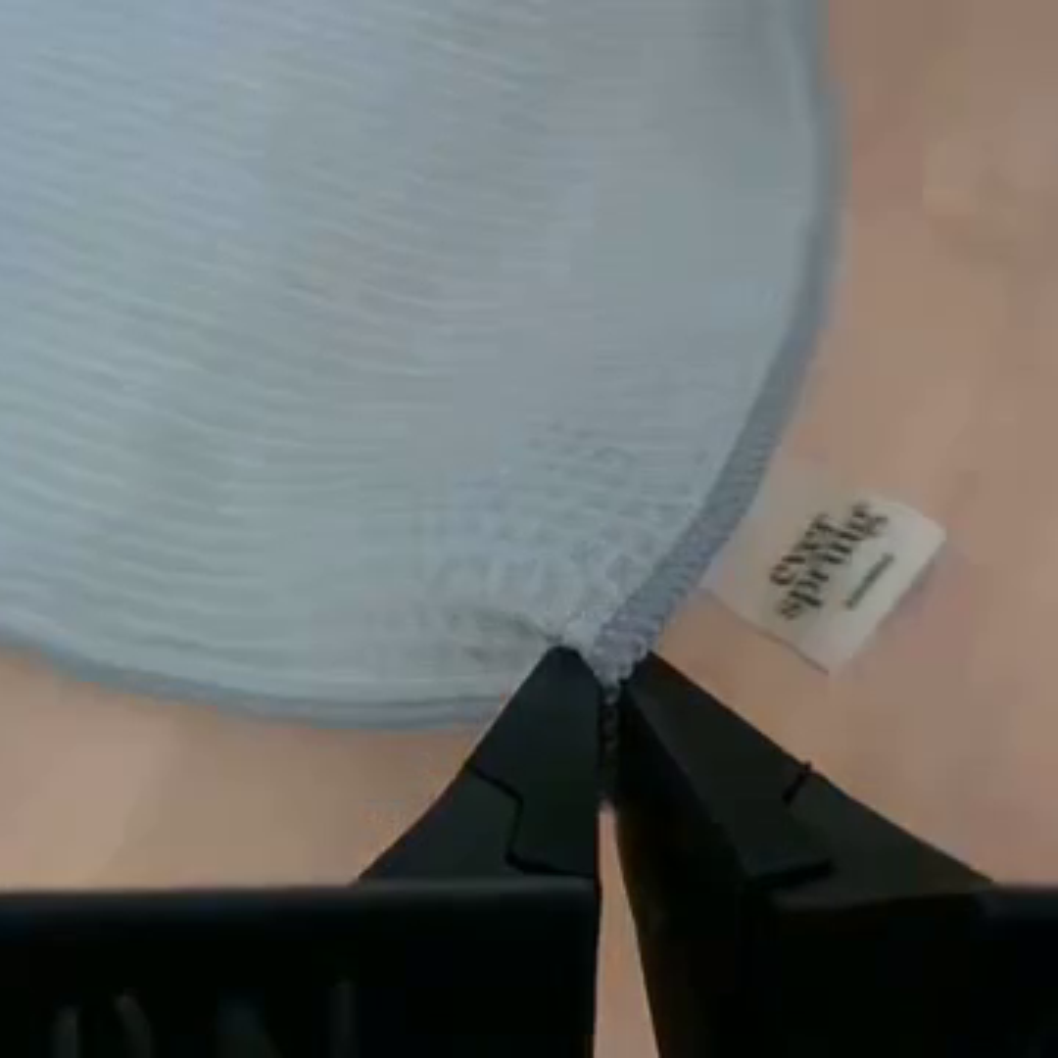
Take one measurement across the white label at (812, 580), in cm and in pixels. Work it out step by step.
Actual size ≈ 4.4 cm
Edge pixels: (775, 638), (868, 495)
Size in the image = √((868 − 775)² + (638 − 495)²) = 171 px
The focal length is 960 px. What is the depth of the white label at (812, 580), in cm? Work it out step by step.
Distance = focal length × actual size / size in the image = 960 × 4.4 / 171 = 24.7 cm
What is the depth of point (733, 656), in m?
0.232
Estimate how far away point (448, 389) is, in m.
0.229
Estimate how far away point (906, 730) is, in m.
0.227
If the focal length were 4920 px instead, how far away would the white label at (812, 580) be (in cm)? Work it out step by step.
Distance = focal length × actual size / size in the image = 4920 × 4.4 / 171 = 126.6 cm
